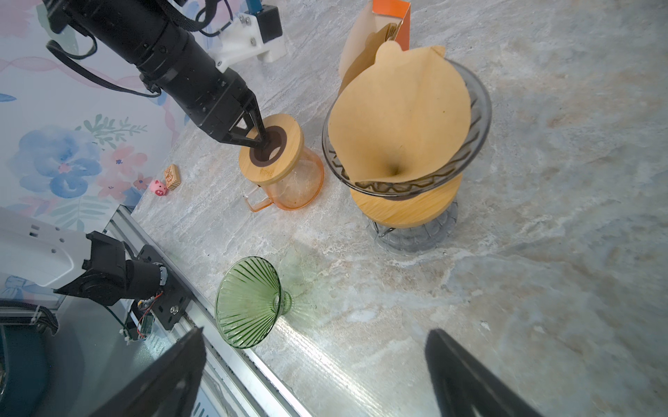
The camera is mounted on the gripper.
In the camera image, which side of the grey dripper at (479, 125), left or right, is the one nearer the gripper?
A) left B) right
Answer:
A) left
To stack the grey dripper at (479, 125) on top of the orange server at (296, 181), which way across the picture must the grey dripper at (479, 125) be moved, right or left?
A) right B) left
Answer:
B) left
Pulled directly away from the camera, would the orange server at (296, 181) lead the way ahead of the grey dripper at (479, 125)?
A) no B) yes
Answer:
B) yes
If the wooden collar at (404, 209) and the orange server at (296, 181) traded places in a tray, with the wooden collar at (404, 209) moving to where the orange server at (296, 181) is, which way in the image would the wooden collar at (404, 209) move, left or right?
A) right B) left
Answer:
B) left
